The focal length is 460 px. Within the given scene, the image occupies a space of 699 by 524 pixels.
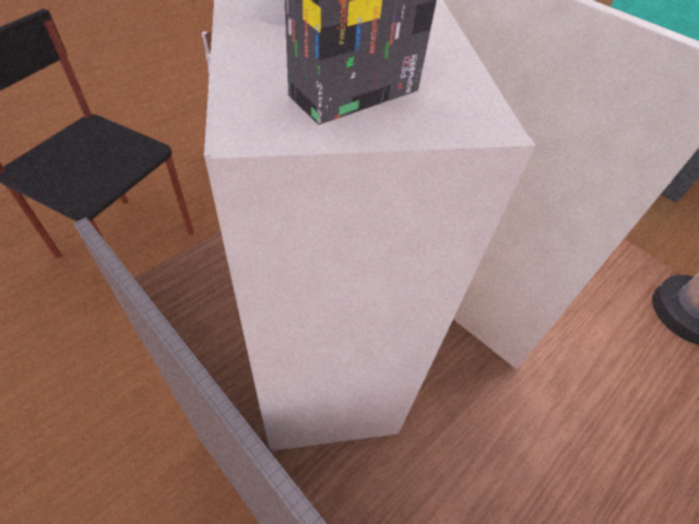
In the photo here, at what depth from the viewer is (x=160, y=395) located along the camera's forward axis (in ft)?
5.208

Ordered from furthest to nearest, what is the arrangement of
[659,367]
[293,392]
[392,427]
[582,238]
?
[659,367]
[392,427]
[582,238]
[293,392]

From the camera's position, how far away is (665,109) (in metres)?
0.416

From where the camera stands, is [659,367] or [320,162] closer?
[320,162]

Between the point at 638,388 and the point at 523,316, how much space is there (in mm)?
273

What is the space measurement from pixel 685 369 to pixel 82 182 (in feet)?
5.698

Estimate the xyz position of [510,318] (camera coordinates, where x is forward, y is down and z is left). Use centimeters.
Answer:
(71.7, 8.8, -25.2)

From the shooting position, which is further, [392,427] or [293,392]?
[392,427]

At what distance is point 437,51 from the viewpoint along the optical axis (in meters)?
0.341

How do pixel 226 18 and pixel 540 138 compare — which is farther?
pixel 540 138

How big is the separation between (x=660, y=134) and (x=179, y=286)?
0.744 metres

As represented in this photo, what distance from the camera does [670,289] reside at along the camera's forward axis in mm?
867

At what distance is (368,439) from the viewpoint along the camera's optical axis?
2.264ft

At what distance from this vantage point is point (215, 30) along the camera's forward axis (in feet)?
1.109

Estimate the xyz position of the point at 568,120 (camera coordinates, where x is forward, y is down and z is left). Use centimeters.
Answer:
(48.5, -15.0, -23.2)

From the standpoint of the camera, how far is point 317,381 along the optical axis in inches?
19.69

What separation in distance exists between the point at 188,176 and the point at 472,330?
187.2 centimetres

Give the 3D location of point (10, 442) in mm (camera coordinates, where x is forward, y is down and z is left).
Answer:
(1460, 576, 1081)

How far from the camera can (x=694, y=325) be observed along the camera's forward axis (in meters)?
0.820

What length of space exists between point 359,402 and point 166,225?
175.3 cm

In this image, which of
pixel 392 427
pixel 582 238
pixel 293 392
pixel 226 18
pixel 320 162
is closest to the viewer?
pixel 320 162

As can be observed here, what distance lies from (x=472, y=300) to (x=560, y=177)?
0.287 metres

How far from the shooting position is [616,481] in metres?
0.677
